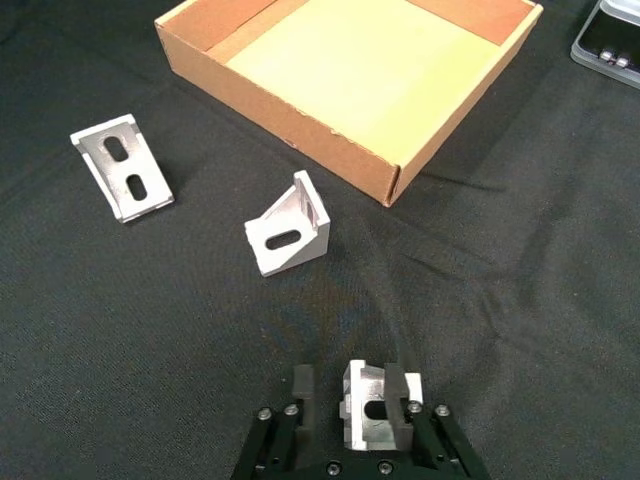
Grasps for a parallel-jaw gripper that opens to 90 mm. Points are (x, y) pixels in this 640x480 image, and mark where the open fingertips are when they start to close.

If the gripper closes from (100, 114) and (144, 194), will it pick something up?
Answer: Yes

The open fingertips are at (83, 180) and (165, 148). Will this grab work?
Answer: Yes

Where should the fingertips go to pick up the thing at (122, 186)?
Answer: [[81, 187], [171, 151]]

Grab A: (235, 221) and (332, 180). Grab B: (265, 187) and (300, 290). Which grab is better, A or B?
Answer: B

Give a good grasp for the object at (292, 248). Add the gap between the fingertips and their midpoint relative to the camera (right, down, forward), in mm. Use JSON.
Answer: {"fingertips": [[248, 250], [349, 208]], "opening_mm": 65, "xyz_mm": [-11, -7, 231]}

